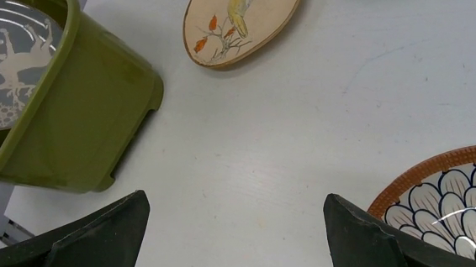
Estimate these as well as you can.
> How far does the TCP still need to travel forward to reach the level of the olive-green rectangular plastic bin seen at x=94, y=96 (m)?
Approx. 0.243 m.
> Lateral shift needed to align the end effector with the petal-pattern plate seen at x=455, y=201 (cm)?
Right 16.6 cm.
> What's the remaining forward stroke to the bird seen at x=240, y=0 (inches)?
Approx. 15.3 in.
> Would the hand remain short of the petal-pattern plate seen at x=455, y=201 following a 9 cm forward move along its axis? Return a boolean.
False
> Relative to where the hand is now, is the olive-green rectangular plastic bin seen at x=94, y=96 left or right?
Left.
